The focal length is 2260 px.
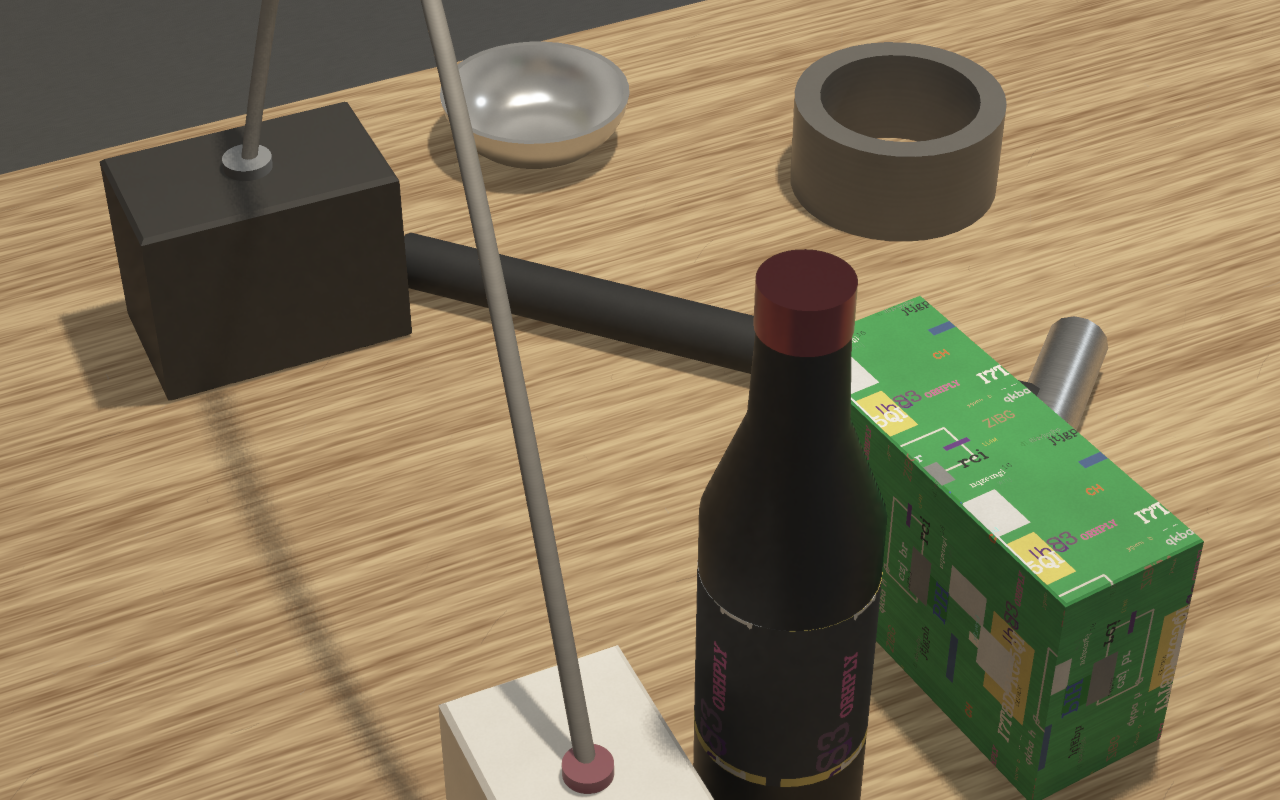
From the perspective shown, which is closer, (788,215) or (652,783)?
(652,783)

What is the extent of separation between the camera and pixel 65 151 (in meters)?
2.220

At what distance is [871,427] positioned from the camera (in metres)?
0.812

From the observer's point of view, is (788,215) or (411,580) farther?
(788,215)

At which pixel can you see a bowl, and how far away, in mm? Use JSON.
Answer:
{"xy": [541, 102], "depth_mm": 1146}

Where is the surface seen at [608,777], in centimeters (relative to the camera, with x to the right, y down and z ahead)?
(-1.0, 11.9, 70.9)

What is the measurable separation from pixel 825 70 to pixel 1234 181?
0.682ft

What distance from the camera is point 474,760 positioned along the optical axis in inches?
28.37

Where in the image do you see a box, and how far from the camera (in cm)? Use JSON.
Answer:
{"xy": [1015, 558], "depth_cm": 75.7}

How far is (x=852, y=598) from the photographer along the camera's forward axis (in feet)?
2.333

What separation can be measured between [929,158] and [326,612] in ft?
1.169

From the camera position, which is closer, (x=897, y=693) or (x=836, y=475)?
(x=836, y=475)

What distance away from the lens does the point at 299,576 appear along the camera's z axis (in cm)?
89.4

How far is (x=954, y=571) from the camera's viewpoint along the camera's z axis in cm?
79.5

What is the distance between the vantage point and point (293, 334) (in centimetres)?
98.1

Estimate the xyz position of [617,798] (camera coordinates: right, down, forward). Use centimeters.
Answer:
(-0.7, 12.5, 70.8)

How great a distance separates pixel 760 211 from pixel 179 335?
0.290 m

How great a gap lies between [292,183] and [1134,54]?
1.583 ft

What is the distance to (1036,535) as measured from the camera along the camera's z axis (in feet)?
2.509
